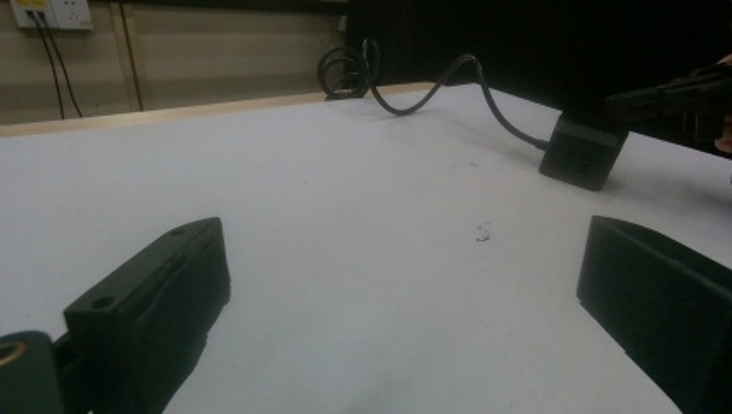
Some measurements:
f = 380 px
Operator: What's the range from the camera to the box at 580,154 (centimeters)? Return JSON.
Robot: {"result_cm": 34.3}
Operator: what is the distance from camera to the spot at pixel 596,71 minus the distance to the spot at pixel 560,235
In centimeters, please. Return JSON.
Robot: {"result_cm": 48.7}
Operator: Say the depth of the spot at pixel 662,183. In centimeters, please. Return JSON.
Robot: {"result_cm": 40.0}
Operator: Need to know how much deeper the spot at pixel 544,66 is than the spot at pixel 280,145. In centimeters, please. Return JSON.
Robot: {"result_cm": 50.1}
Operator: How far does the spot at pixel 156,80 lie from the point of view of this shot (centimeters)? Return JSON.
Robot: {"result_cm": 132.4}
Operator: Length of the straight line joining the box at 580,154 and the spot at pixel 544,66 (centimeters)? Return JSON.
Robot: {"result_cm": 62.1}
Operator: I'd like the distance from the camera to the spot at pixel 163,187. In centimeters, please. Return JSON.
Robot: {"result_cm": 27.0}
